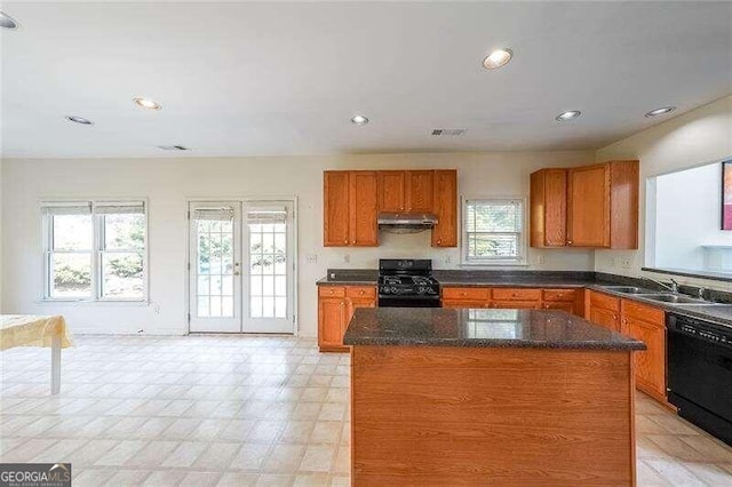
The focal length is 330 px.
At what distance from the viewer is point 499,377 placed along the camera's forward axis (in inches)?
63.7

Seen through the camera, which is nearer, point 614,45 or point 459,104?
point 614,45

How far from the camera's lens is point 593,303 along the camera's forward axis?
145 inches

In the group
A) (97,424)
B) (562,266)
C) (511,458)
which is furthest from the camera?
(562,266)

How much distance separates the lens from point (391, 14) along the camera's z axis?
176cm

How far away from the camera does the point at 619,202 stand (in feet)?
12.2

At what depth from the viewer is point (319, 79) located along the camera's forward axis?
2.47 meters

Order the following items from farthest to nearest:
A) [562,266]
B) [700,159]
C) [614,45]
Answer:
1. [562,266]
2. [700,159]
3. [614,45]

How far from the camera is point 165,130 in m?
3.68

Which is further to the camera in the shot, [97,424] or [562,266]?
[562,266]

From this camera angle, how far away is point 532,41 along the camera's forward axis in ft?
6.55

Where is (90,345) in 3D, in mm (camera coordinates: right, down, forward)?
(-3687, 1372, 4410)

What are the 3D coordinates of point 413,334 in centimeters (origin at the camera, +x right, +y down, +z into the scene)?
(25, 47, 170)

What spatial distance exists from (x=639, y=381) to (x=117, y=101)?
535 cm

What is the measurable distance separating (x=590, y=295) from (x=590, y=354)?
2.57 m

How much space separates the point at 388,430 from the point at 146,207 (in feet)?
16.2

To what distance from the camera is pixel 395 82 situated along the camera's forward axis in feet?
8.30

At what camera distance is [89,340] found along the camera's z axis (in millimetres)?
4664

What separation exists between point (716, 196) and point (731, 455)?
107 inches

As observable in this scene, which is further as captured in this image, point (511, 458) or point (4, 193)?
point (4, 193)

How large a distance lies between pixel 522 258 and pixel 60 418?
5.13 metres

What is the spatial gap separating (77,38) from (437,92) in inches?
95.7

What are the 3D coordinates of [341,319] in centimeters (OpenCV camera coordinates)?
(-31, 96, 415)
